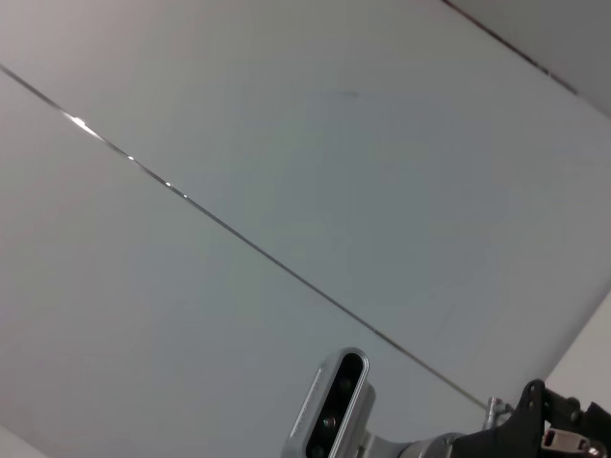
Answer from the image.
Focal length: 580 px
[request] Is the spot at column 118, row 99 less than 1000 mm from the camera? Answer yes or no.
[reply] Yes
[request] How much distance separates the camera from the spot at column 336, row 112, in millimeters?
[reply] 763 mm
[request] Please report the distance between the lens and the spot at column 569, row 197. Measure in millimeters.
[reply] 762 mm
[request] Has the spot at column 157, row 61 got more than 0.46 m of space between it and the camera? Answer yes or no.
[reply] Yes
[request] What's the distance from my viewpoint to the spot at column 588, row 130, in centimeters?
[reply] 75.9 cm
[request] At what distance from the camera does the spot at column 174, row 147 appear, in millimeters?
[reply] 769 mm
